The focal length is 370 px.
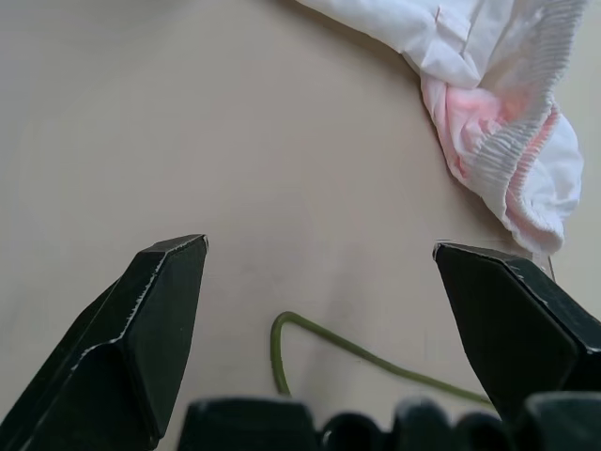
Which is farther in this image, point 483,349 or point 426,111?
point 426,111

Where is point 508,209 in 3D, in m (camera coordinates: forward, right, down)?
(0.232, 0.133, -0.010)

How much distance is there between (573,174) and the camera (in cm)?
25.3

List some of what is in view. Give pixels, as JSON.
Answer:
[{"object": "wire hanger", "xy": [357, 353]}]

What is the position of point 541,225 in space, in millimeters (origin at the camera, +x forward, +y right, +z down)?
(230, 153, 1)

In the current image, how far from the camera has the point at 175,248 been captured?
79 mm

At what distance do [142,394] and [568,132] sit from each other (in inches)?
12.16

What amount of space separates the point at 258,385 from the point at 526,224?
0.19m

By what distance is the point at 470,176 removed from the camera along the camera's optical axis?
0.775 feet

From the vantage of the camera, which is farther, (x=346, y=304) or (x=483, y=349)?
(x=346, y=304)

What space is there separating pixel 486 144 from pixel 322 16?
0.418ft

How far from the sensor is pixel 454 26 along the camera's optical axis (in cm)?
22.8

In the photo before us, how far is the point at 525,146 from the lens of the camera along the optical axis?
0.21 metres

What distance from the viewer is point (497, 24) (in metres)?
0.23

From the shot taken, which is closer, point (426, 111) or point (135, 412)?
point (135, 412)

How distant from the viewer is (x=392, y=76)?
0.25 metres

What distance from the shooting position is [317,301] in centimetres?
16.6

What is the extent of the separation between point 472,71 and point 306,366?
0.21 m
